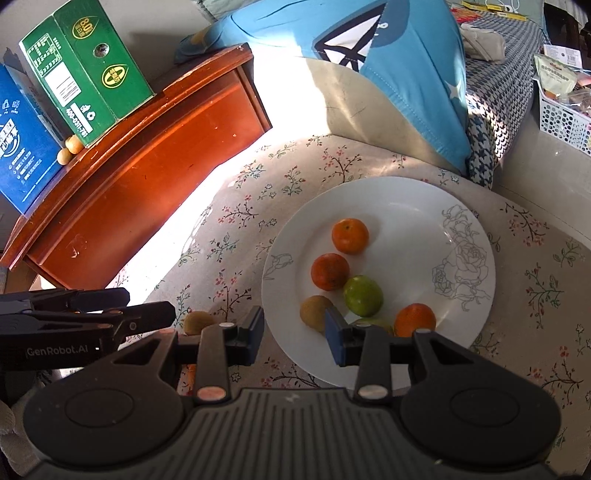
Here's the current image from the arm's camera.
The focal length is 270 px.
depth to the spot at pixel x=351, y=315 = 209 millimeters
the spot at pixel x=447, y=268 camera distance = 201 millimeters
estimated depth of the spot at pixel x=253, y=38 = 309 millimeters
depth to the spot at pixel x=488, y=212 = 213 millimeters
